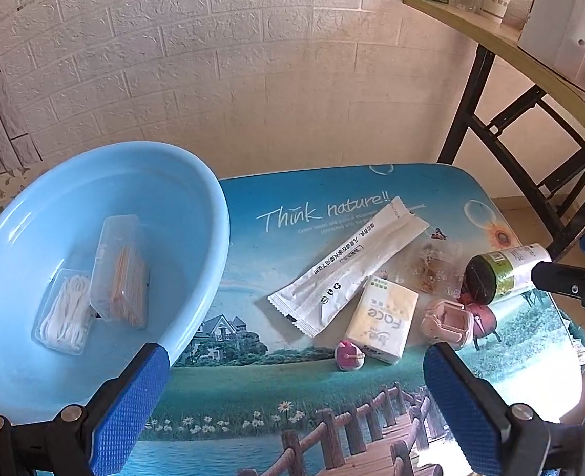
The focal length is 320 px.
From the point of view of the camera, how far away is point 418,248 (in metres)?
0.298

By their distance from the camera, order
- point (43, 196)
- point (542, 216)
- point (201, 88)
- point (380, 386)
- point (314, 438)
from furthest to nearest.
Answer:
point (201, 88), point (542, 216), point (43, 196), point (380, 386), point (314, 438)

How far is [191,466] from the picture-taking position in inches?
6.91

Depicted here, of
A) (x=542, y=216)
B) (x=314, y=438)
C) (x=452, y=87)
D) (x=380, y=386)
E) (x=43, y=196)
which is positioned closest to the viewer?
(x=314, y=438)

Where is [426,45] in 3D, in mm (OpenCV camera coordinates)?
(304, -445, 577)

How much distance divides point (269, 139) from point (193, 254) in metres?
0.536

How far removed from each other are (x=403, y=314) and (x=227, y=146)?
2.029ft

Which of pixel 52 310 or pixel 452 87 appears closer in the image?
pixel 52 310

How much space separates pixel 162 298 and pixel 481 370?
0.292 meters

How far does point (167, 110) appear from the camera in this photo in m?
0.619

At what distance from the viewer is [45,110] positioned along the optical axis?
514 millimetres

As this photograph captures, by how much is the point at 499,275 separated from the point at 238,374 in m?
0.238

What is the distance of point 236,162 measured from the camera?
772 millimetres

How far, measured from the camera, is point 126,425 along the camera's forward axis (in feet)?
0.229

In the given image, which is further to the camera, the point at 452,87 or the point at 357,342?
the point at 452,87

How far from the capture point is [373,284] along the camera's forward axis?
0.254 metres

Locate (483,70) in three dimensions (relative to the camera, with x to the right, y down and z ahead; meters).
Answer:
(0.402, -0.364, 0.511)

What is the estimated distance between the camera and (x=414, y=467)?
0.175 m

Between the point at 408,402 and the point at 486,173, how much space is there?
1014 mm

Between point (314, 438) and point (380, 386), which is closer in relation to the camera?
point (314, 438)

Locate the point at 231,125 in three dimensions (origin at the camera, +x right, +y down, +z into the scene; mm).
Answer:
(-140, -260, 685)

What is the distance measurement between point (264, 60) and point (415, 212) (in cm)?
45.4

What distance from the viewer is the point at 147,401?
8.5 cm
